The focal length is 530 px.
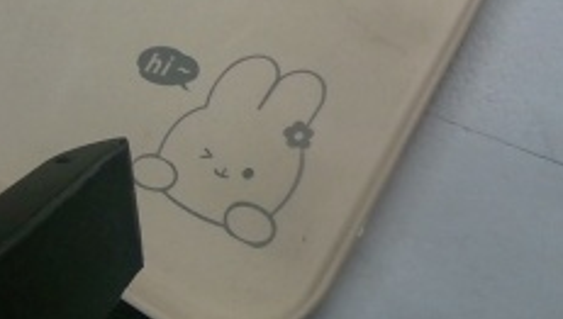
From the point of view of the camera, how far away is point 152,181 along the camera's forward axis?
212 millimetres

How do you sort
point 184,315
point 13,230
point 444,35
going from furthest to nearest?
1. point 444,35
2. point 184,315
3. point 13,230

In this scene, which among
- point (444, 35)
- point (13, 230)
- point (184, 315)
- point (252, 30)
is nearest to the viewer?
point (13, 230)

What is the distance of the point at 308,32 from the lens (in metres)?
0.223

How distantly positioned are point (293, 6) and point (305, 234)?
10.5cm

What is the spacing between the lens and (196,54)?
0.235 metres

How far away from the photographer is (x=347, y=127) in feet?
0.651

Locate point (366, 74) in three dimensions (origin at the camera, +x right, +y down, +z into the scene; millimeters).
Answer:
(34, -34, 206)

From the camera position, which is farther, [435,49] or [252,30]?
[252,30]

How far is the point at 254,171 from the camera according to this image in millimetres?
201

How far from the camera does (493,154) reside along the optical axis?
0.591ft

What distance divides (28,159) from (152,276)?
82 mm

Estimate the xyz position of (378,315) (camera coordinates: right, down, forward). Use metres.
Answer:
(0.031, 0.049, 0.168)

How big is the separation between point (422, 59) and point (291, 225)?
0.082m

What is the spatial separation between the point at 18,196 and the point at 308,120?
0.137m

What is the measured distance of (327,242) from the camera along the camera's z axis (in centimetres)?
18.2

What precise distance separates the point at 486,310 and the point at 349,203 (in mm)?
56

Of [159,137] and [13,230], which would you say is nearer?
[13,230]

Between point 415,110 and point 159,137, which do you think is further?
point 159,137

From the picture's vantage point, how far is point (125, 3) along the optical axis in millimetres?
261

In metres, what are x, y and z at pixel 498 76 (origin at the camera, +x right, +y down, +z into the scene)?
(0.083, -0.032, 0.193)

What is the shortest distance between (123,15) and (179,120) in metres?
0.072

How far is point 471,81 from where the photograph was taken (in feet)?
0.638
